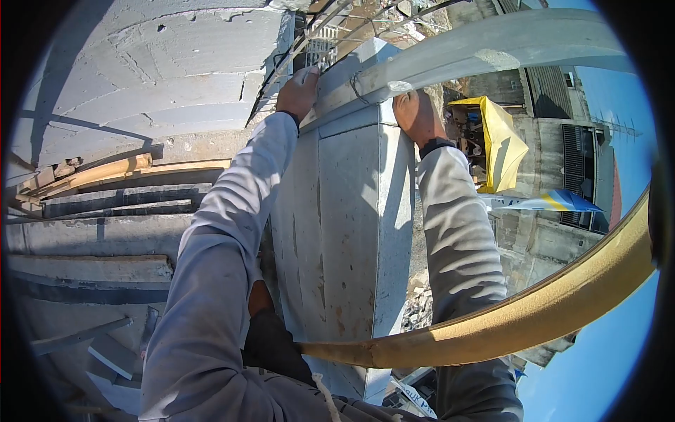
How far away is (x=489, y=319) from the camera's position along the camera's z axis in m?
0.119

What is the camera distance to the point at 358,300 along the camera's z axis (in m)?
0.375

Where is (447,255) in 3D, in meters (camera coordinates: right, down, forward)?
(0.135, 0.049, 0.240)

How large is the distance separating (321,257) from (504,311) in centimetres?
42.7

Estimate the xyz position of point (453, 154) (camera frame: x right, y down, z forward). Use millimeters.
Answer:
(146, -77, 235)

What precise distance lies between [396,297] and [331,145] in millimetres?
302

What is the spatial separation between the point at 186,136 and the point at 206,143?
11.1 cm

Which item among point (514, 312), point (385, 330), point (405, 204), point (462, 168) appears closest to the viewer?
point (514, 312)

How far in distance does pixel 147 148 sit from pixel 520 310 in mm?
1221

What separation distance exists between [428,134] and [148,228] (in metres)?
0.871

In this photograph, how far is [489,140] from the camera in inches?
220.86

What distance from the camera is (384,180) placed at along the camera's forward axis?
28.9cm

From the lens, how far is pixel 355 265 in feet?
1.210

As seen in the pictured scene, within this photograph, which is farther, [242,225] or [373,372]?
[373,372]

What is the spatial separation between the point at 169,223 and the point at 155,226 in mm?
64

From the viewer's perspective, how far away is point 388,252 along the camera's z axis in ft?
1.044

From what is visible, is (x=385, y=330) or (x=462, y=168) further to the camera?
(x=385, y=330)

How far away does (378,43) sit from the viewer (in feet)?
0.808

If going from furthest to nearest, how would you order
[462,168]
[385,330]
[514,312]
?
[385,330] > [462,168] > [514,312]

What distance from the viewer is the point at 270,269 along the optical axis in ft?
3.516

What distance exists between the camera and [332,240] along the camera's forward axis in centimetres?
43.6

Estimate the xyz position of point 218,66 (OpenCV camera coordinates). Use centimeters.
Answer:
(-22.1, -27.5, 28.3)
